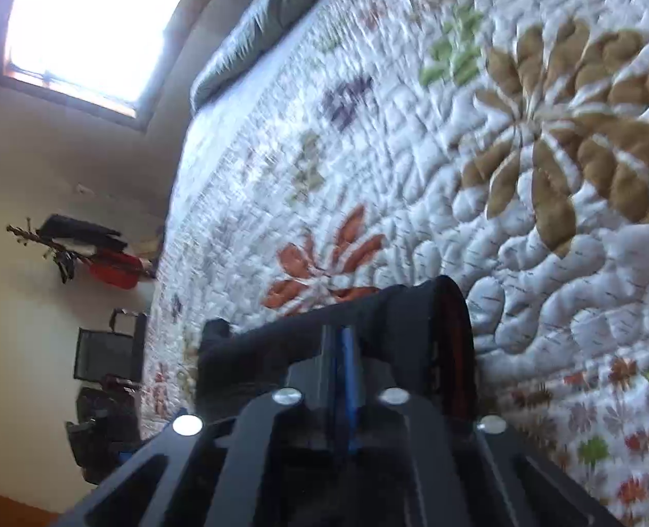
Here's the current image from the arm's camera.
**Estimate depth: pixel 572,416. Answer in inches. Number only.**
3.7

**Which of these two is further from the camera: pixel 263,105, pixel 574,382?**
pixel 263,105

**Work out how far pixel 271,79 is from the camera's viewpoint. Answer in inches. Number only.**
24.9

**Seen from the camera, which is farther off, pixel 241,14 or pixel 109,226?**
pixel 109,226

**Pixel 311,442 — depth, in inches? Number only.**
2.9

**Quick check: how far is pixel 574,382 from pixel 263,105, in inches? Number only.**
26.6

